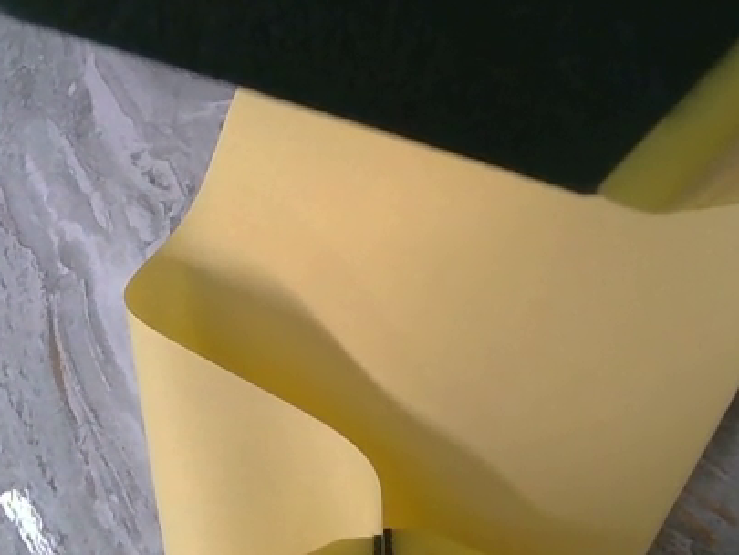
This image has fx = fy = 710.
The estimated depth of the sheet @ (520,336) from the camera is 10.0 cm.
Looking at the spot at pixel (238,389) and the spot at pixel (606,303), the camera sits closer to the spot at pixel (606,303).
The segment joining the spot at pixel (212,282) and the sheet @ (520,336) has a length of 5.8 cm.
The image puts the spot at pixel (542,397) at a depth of 9.8 cm.
